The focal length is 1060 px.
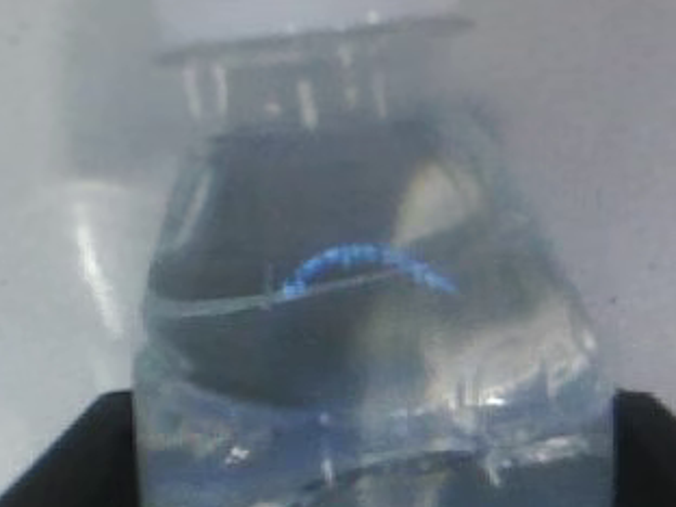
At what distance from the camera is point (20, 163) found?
0.159 meters

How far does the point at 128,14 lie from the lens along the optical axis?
158 millimetres

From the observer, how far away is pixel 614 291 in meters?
0.162

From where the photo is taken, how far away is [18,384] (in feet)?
0.526

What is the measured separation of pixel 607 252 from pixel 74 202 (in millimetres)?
81

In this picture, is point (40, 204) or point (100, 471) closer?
point (100, 471)

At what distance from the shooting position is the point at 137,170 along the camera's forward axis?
0.523ft

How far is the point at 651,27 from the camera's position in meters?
0.161

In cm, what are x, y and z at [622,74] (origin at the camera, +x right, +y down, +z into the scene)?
(4.4, -2.7, 16.1)

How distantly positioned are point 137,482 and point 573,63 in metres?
0.093

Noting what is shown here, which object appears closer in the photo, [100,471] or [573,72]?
[100,471]

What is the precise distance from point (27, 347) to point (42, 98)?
0.121 ft

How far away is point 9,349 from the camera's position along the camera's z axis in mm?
160

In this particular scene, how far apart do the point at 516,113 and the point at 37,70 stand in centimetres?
7.2

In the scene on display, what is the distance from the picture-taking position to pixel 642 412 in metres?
0.114

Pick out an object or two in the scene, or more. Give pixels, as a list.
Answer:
- bottle (367,334)

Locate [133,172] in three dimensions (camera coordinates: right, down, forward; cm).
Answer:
(-3.1, -1.2, 16.0)
